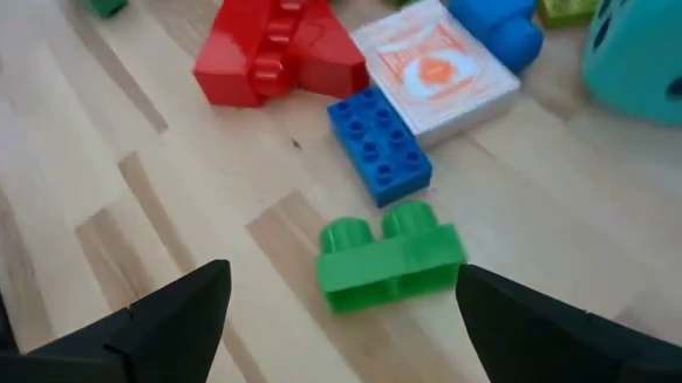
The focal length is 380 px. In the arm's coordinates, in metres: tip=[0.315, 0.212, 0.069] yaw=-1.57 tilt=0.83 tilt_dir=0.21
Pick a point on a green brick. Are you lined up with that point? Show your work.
Green brick: at (374, 273)
Going straight down, the gripper lands at: (368, 326)
Gap right in the picture ≈ 0.006 m
Gap up in the picture ≈ 0.017 m
Picture right, in the arm's axes = (cos(yaw), sin(yaw)) = (cos(-1.57), sin(-1.57)) = (0.001, -1.000)
Picture up, in the arm's axes = (-sin(yaw), cos(yaw)) = (1.000, 0.001)
Move = gap right × picture right + gap up × picture up = 0.006 × (0.001, -1.000) + 0.017 × (1.000, 0.001) = (0.017, -0.006) m
Target = tip + move = (0.315, 0.212) + (0.017, -0.006) = (0.332, 0.206) m
Distance to move = √(0.017² + (-0.006)²) = 0.018 m
Lined up (within 0.02 m)? 0.018 < 0.02, so yes
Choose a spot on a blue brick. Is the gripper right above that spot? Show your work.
Blue brick: at (374, 135)
Going straight down, the gripper lands at: (368, 326)
Gap right in the picture ≈ 0.011 m
Gap up in the picture ≈ 0.098 m
Picture right, in the arm's axes = (cos(yaw), sin(yaw)) = (cos(-1.57), sin(-1.57)) = (0.001, -1.000)
Picture up, in the arm's axes = (-sin(yaw), cos(yaw)) = (1.000, 0.001)
Move = gap right × picture right + gap up × picture up = 0.011 × (0.001, -1.000) + 0.098 × (1.000, 0.001) = (0.098, -0.011) m
Target = tip + move = (0.315, 0.212) + (0.098, -0.011) = (0.413, 0.201) m
Distance to move = √(0.098² + (-0.011)²) = 0.099 m
Lined up (within 0.02 m)? 0.099 ≥ 0.02, so no
